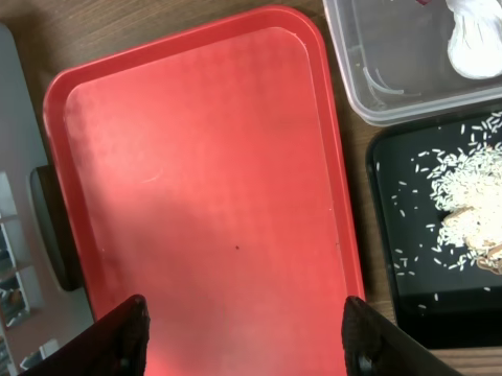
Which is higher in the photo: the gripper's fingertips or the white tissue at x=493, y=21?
The white tissue at x=493, y=21 is higher in the photo.
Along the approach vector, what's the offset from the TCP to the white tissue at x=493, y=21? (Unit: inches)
Looks like 7.2 in.
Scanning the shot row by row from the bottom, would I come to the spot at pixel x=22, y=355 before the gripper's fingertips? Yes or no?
Yes.
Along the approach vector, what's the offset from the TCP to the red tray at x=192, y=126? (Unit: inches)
Looks like 10.2 in.
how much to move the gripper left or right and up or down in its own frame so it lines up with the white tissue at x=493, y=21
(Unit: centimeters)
Move the gripper 16.7 cm right and 7.9 cm up.
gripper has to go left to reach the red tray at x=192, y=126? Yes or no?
Yes.
